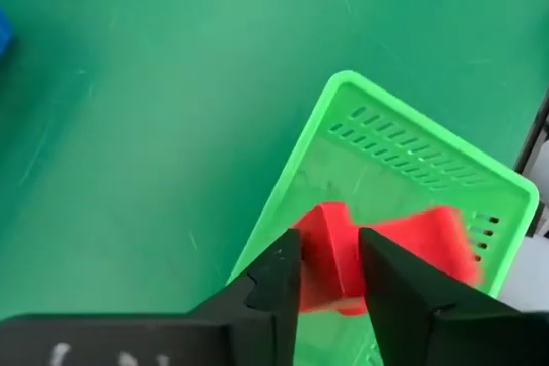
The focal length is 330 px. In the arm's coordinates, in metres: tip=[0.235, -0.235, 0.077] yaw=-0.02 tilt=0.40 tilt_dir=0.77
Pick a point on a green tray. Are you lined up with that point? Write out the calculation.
Green tray: at (378, 159)
Where the gripper would land: (329, 243)
Gap right in the image ~ 0.052 m
Gap up in the image ~ 0.028 m
Image right, in the arm's axes = (cos(yaw), sin(yaw)) = (cos(-0.02), sin(-0.02)) = (1.000, -0.020)
Image up, in the arm's axes = (-sin(yaw), cos(yaw)) = (0.020, 1.000)
Move = gap right * image right + gap up * image up = 0.052 * (1.000, -0.020) + 0.028 * (0.020, 1.000) = (0.053, 0.027) m
Goal = tip + move = (0.235, -0.235) + (0.053, 0.027) = (0.288, -0.208) m
Length of the move = sqrt(0.053**2 + 0.027**2) = 0.059 m
Lined up (within 0.02 m)? 0.059 >= 0.02, so no
